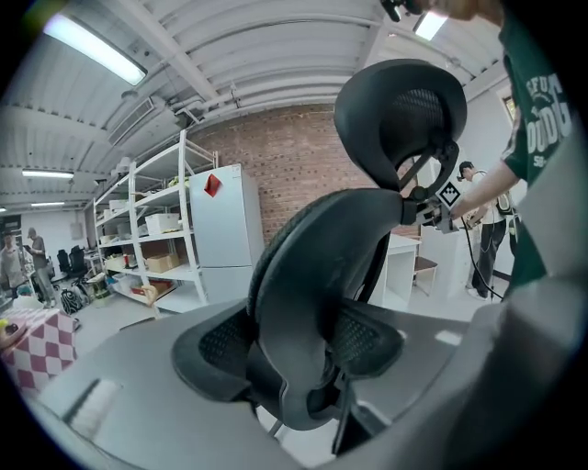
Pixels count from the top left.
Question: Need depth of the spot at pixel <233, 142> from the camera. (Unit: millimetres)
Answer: 1605 mm

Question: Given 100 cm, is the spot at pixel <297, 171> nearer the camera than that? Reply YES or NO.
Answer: NO

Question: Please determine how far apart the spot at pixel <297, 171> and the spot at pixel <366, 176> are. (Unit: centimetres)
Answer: 86.5 cm

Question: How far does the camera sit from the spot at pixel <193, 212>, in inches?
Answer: 43.0 in

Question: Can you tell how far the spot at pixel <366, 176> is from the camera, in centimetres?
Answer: 154.4 cm

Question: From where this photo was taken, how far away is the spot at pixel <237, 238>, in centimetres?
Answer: 111.3 cm

